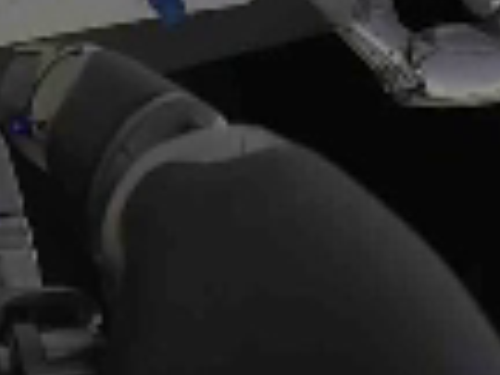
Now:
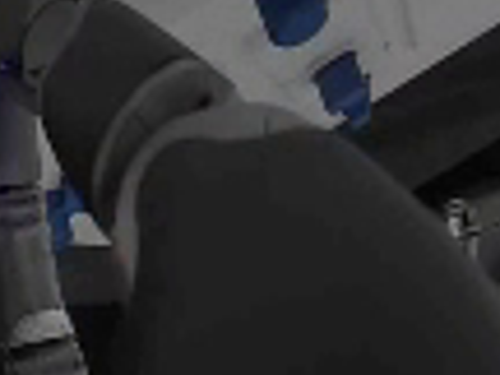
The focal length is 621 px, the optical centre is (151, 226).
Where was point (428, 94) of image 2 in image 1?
out of view
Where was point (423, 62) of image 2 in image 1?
out of view
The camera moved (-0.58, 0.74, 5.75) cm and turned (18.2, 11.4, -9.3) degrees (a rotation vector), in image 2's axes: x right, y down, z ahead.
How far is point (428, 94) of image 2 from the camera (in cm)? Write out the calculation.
Same point in image 1: out of view, so can't triangulate
Estimated depth ≈ 41.6 cm
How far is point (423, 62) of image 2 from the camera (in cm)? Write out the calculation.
Same point in image 1: out of view, so can't triangulate
Estimated depth ≈ 34.3 cm
